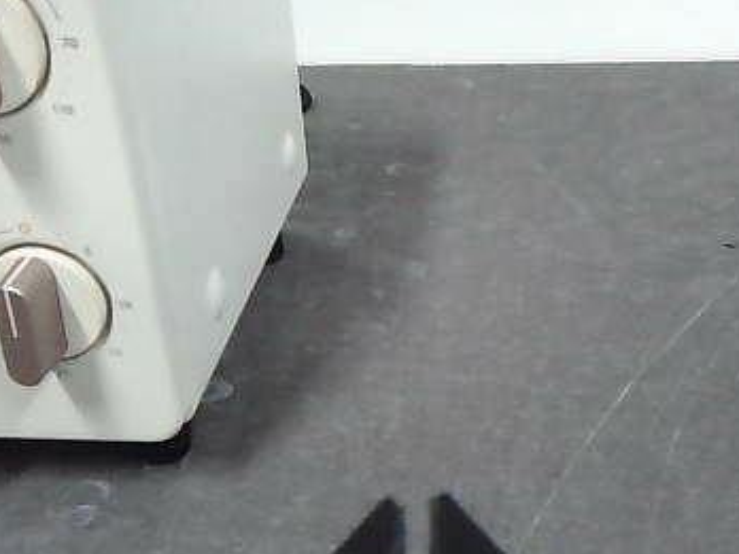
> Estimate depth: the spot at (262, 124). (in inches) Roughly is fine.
15in
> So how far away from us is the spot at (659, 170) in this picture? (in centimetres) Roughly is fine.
52cm
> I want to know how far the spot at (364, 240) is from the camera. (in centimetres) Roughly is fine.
47cm
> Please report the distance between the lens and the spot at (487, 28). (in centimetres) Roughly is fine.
69cm
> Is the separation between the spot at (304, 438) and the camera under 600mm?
yes
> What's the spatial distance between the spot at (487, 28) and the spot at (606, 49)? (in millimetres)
87mm
